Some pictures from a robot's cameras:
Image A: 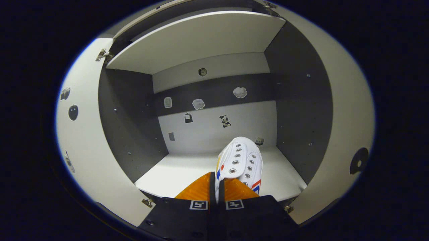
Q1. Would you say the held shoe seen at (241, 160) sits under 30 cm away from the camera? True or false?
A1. True.

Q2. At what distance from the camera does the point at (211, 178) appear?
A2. 11.7 cm.

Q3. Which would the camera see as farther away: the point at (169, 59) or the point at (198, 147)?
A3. The point at (198, 147).

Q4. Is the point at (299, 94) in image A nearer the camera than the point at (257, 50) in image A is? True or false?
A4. True.

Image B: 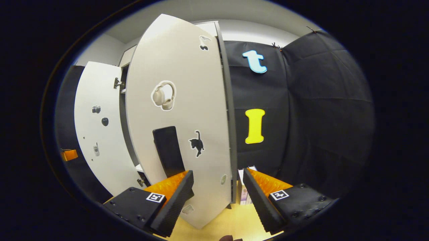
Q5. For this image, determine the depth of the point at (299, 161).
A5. 63.8 cm.

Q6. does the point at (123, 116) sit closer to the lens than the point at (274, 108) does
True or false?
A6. True.

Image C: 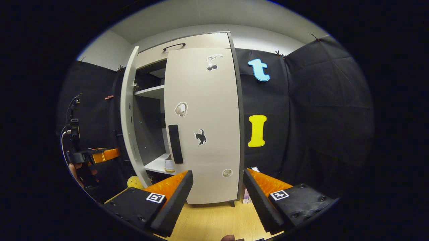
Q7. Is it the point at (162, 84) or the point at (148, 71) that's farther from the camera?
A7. The point at (162, 84).

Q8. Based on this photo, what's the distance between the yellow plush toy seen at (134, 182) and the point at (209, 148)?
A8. 72.2 cm.

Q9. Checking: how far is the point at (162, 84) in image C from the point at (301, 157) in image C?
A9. 130.7 cm.

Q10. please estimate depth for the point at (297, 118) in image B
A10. 68.5 cm.

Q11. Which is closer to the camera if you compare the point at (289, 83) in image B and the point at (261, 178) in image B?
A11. The point at (261, 178) in image B.

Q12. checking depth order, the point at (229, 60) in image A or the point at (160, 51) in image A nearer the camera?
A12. The point at (160, 51) in image A.

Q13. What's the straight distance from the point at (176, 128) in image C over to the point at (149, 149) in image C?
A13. 34.2 cm.

